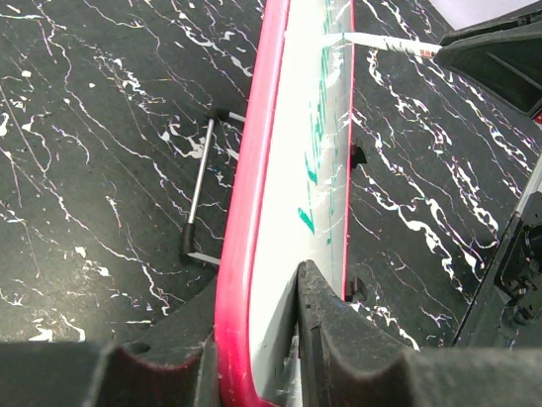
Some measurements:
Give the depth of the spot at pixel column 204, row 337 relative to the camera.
8 centimetres
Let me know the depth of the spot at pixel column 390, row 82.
55 centimetres
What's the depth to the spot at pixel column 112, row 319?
30 centimetres
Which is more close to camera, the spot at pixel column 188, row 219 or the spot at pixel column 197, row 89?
the spot at pixel column 188, row 219
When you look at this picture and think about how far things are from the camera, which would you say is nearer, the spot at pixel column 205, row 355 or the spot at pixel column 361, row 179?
the spot at pixel column 205, row 355
